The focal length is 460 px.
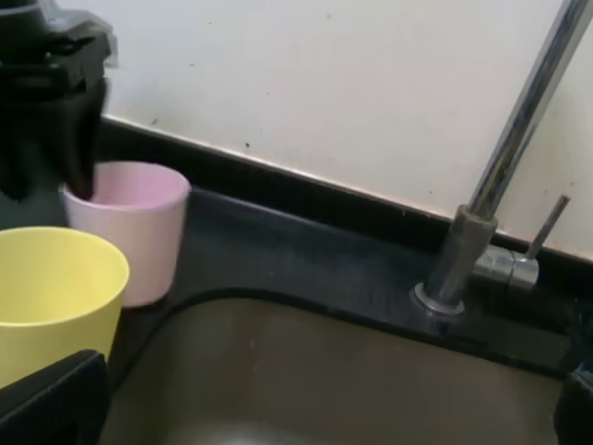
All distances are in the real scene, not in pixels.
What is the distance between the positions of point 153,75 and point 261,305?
275mm

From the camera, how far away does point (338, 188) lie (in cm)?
51.4

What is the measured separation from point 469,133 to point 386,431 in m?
0.313

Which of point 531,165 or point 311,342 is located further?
point 531,165

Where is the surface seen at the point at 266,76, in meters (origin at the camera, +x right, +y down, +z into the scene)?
(-0.031, -0.151, 0.485)

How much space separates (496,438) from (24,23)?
0.485 metres

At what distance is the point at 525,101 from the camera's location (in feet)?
1.171

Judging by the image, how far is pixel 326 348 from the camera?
1.349 ft

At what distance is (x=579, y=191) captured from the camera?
0.500 meters

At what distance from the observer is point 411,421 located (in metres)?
0.424

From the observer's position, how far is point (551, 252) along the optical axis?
518mm

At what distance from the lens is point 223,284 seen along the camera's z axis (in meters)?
0.391

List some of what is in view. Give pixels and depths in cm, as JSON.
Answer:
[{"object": "faucet", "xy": [504, 178], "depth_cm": 38.5}, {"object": "pink cup", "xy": [139, 228], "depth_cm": 30.1}, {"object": "yellow cup", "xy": [31, 305], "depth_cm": 26.7}]

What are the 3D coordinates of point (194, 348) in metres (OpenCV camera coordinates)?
(-0.081, 0.100, 0.374)

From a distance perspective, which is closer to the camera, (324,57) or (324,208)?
(324,57)

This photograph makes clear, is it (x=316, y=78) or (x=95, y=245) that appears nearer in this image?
(x=95, y=245)

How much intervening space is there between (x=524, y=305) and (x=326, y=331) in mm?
239

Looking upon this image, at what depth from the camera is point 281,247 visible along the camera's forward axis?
46.3 centimetres
